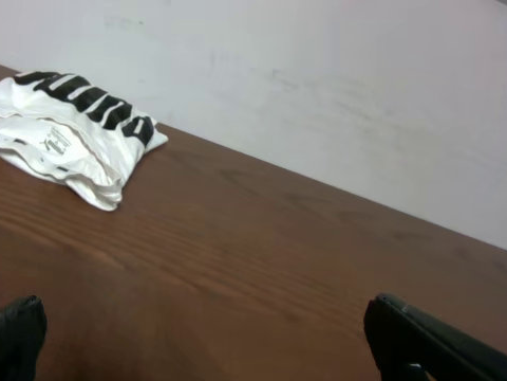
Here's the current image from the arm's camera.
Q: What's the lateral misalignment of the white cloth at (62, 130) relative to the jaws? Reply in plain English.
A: The left/right displacement of the white cloth relative to the tool tip is 17.8 centimetres left.
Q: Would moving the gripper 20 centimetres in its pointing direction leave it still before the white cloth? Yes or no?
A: Yes
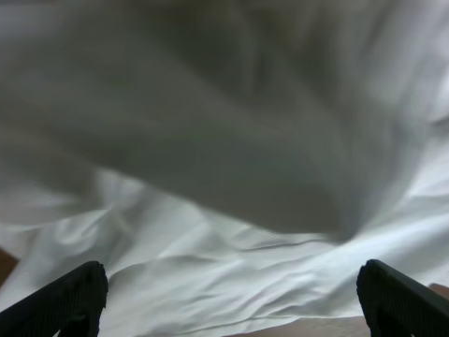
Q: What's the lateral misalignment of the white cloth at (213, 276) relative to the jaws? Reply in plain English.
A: The left/right displacement of the white cloth at (213, 276) relative to the tool tip is 0.9 centimetres left.
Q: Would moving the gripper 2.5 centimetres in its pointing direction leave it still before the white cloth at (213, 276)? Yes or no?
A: Yes
